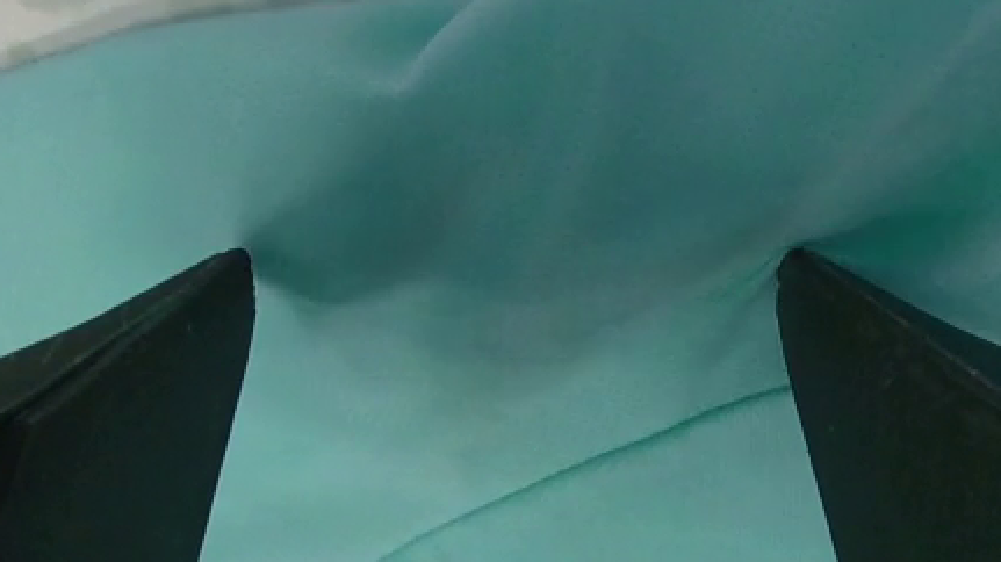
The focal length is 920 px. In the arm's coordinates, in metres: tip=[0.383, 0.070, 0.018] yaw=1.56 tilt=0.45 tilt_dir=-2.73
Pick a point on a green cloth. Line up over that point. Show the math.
Green cloth: at (551, 177)
Going straight down, the gripper lands at: (519, 263)
Gap right in the image ≈ 0.005 m
Gap up in the image ≈ 0.017 m
Image right, in the arm's axes = (cos(yaw), sin(yaw)) = (cos(1.56), sin(1.56)) = (0.011, 1.000)
Image up, in the arm's axes = (-sin(yaw), cos(yaw)) = (-1.000, 0.011)
Move = gap right * image right + gap up * image up = 0.005 * (0.011, 1.000) + 0.017 * (-1.000, 0.011) = (-0.017, 0.005) m
New position = tip + move = (0.383, 0.070) + (-0.017, 0.005) = (0.366, 0.075) m
Length of the move = sqrt((-0.017)^2 + 0.005^2) = 0.018 m
Lined up already (within 0.02 m)? 0.018 < 0.02, so yes
